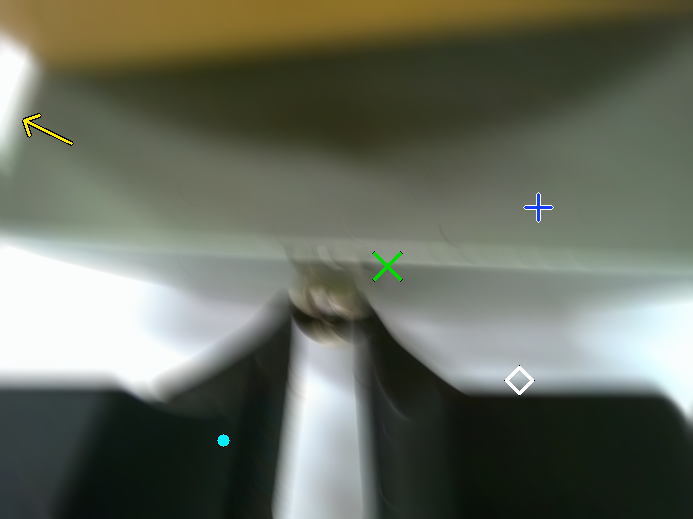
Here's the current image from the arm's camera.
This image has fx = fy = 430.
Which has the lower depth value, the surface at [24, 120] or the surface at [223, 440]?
the surface at [223, 440]

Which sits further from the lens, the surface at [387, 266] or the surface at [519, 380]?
the surface at [519, 380]

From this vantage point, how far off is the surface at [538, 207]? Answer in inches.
roughly 7.1 inches

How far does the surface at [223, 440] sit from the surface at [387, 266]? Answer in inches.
roughly 2.7 inches

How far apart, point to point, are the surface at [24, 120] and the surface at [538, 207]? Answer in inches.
roughly 7.7 inches

